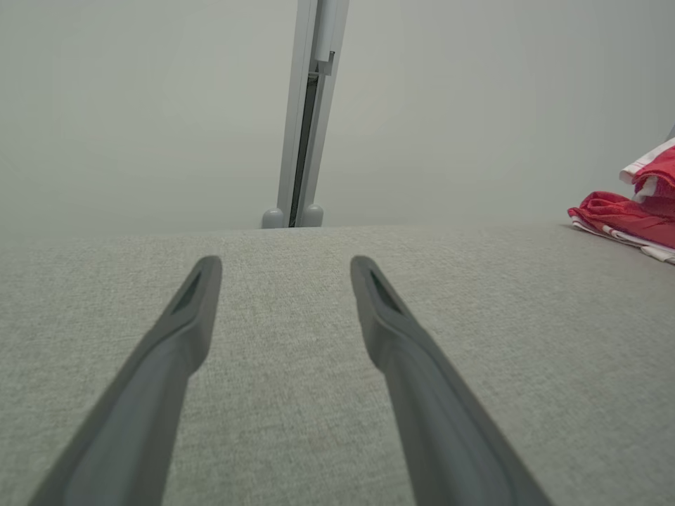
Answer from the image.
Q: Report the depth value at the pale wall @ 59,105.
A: 17.1 inches
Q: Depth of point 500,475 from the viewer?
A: 2.1 inches
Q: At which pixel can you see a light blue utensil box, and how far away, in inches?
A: No light blue utensil box visible
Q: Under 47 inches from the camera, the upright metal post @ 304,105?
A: Yes
